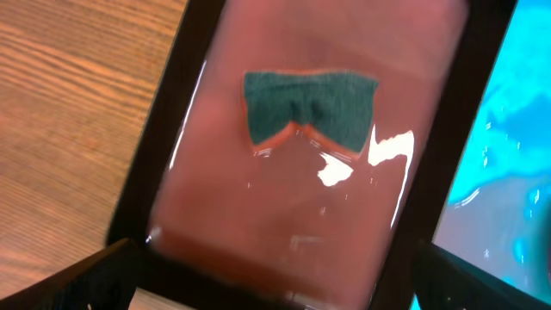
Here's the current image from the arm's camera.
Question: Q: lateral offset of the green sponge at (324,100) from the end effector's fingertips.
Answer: Right: 3.1 cm

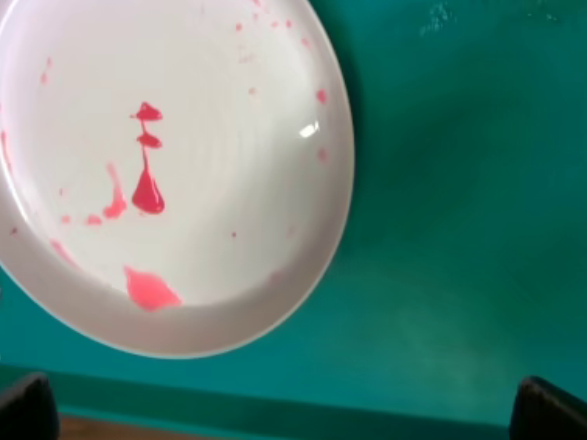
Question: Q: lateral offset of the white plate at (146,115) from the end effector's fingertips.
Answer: Left: 5.7 cm

